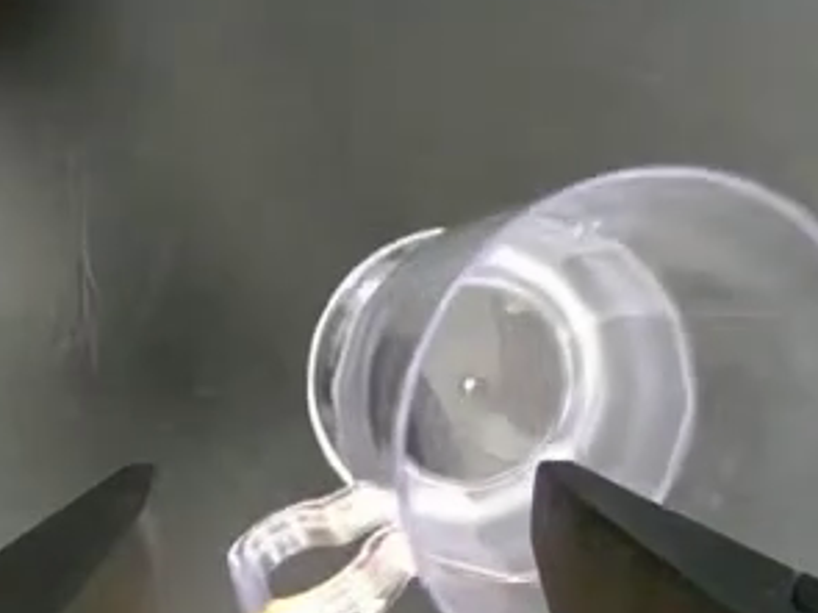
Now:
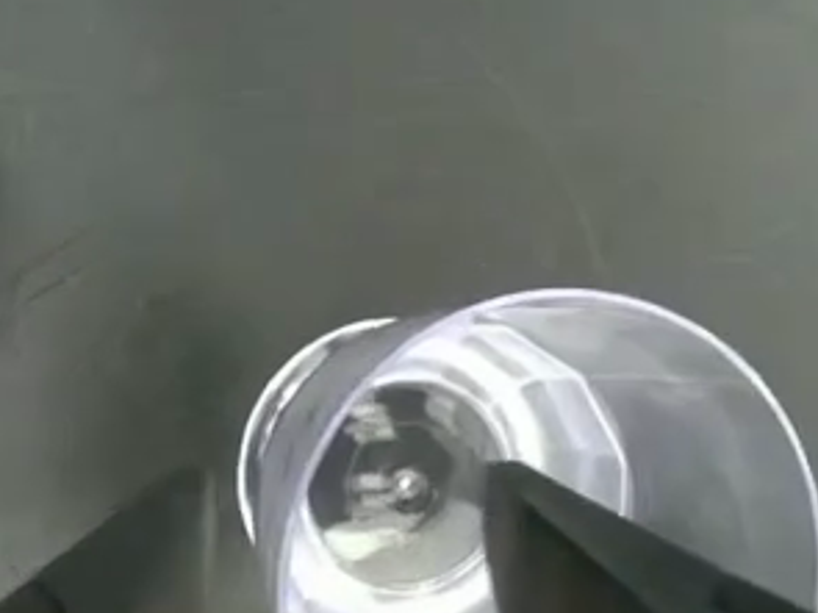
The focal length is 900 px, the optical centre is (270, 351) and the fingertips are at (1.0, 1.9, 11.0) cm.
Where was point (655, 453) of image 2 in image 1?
[731, 386]
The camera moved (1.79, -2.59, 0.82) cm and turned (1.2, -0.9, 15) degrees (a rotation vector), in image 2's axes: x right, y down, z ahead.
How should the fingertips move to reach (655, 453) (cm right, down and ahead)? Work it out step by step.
Same point in image 1: (731, 386)
Lens distortion: small
With the camera's turn undone = (731, 386) rotated by (-1.2, 0.9, -15) degrees = (744, 282)
Disparity in y = 282 - 453 = -171 px
Pixels from centre = 282 - 351 = -69 px
Depth = (focal length * move down - pixels from centre * move ahead) / disparity = (900 * (-2.59) - (-69) * 0.82) / (-171) = (-2331 - (-56.58)) / (-171) = -2274.42 / (-171) = 13.3 cm
Right of the camera = (x - centre x) * depth / focal length = (655 - 270) * 13.3 / 900 = 5.7 cm
Down from the camera = (y - centre y) * depth / focal length = (453 - 351) * 13.3 / 900 = 1.5 cm
Offset = (right, down, depth) - fingertips = (5.7, 1.5, 13.3) - (1.0, 1.9, 11.0) = (4.7, -0.4, 2.3) cm
Would closing now pinch that exact spot? no
